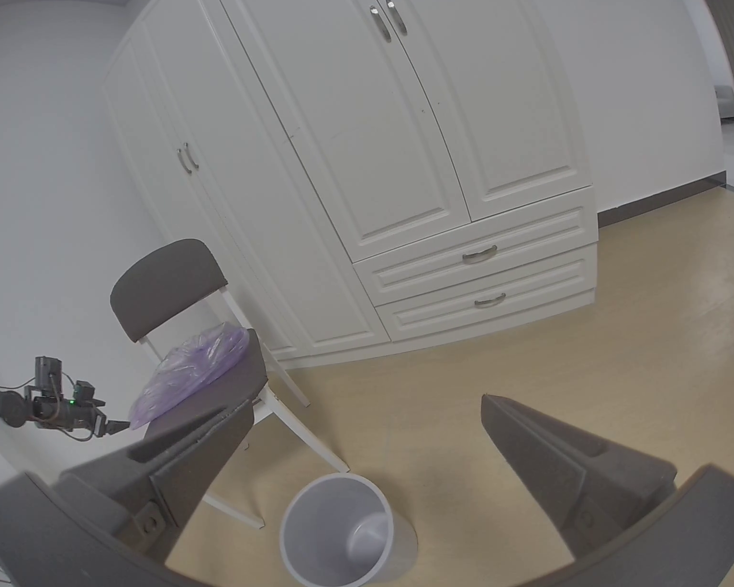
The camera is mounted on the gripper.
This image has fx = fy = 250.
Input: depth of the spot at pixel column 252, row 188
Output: Its depth is about 73.8 cm.
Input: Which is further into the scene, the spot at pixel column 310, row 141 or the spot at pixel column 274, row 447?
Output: That's the spot at pixel column 274, row 447.
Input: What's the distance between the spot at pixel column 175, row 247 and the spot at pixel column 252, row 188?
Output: Close to 31.4 cm.
